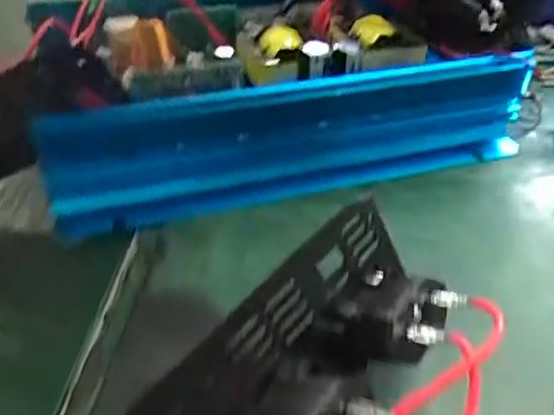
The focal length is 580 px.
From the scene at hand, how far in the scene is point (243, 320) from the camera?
195 mm

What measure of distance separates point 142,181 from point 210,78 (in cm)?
6.3

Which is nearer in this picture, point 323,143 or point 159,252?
point 159,252

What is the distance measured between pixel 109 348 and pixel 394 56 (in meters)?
0.224

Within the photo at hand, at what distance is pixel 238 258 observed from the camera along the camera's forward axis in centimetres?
26.5

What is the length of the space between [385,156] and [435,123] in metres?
0.033

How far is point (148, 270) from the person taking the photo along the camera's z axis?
26.3 cm

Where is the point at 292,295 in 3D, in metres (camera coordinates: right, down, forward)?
(0.006, 0.032, 0.207)

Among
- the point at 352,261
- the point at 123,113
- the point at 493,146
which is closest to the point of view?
the point at 352,261

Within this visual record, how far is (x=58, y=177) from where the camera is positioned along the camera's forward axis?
26.8 centimetres

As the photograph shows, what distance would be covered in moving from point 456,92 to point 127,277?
19.5cm

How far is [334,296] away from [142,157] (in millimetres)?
118

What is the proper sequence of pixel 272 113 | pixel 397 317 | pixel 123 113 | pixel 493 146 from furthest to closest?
pixel 493 146 > pixel 272 113 > pixel 123 113 > pixel 397 317

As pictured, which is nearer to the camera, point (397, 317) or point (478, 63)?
point (397, 317)

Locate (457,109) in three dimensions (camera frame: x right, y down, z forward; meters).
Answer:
(0.100, -0.055, 0.319)

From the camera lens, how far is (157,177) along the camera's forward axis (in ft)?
0.935

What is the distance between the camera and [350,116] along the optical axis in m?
0.296

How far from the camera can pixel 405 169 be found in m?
0.336

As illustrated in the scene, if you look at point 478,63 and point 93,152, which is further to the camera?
point 478,63

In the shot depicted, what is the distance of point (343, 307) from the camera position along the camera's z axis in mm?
217

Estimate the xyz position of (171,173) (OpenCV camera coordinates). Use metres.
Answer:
(-0.052, -0.017, 0.286)

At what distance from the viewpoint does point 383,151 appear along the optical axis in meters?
0.322

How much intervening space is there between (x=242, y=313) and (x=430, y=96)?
0.173 m
